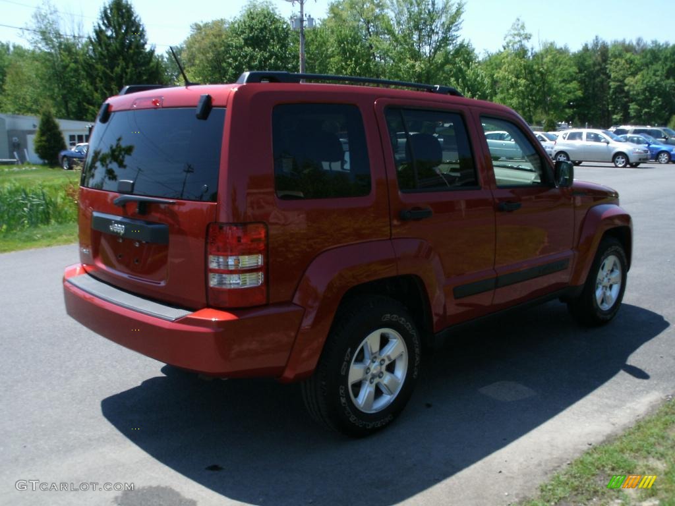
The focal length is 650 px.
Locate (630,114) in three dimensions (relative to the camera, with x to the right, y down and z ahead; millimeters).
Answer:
(34872, -16436, 76875)

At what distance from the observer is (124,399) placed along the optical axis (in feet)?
14.3

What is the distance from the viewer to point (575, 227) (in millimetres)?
5375

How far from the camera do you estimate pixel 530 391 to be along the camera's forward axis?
4.52m

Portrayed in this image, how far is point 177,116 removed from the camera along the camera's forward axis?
351 centimetres

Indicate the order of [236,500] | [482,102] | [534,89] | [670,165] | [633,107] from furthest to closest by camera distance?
[633,107] > [534,89] > [670,165] > [482,102] > [236,500]

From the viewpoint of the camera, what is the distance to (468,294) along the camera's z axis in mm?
4391

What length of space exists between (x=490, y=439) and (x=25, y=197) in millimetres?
11189

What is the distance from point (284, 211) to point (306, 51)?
64228 mm

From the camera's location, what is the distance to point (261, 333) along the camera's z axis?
3256 mm

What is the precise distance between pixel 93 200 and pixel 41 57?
242 feet

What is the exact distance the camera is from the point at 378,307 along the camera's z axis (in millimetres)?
3723

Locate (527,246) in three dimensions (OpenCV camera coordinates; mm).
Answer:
(1425, -47, 4855)

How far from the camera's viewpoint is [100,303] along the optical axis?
3.73 meters

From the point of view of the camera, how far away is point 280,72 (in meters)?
3.72

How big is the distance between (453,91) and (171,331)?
2722mm

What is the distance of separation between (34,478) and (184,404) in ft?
3.65

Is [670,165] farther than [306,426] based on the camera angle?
Yes

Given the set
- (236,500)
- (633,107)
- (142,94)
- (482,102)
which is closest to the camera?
(236,500)

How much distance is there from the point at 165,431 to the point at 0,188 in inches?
427

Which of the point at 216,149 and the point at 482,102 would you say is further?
the point at 482,102

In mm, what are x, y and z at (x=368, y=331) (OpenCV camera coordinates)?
(174, 444, 3670)

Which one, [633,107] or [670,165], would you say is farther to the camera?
[633,107]
